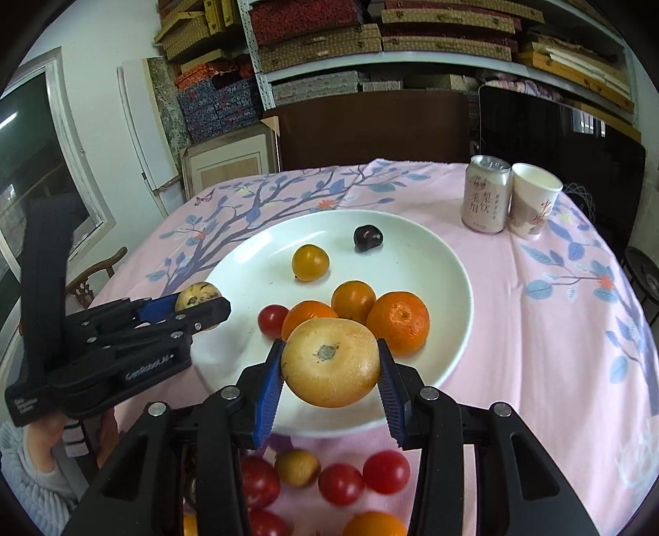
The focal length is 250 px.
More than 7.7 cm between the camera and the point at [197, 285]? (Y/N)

Y.

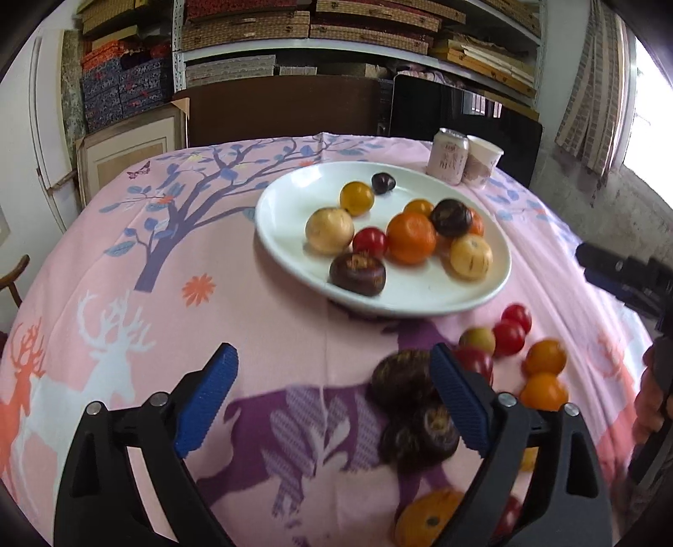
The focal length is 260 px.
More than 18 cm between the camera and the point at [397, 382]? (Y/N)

N.

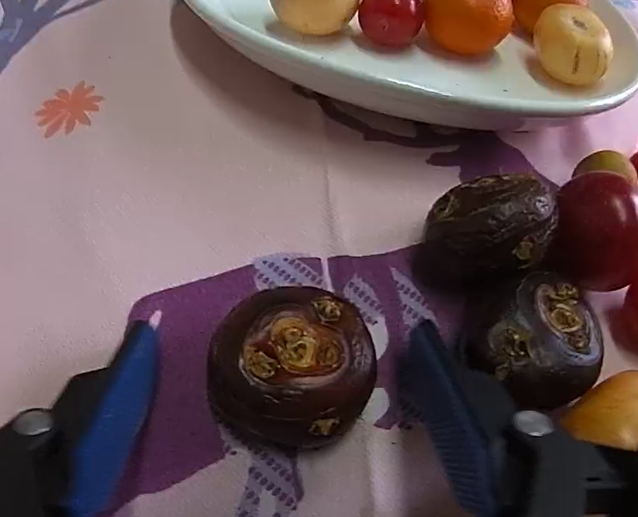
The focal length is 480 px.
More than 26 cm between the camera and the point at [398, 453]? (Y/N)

N.

